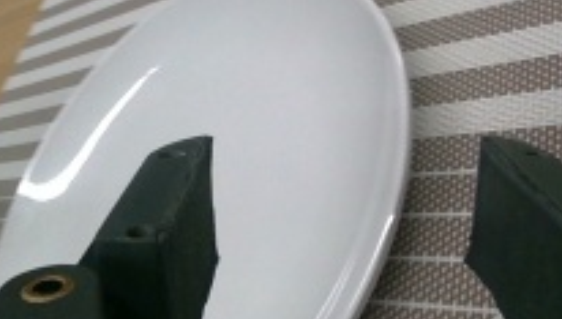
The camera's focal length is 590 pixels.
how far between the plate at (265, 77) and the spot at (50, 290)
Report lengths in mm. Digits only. 164
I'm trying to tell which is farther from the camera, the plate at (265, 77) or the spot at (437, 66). plate at (265, 77)
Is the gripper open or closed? The gripper is open.
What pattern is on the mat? Light and brownish-grey stripes
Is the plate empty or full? Empty, as far as visible
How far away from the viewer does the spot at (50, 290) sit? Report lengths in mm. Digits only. 74
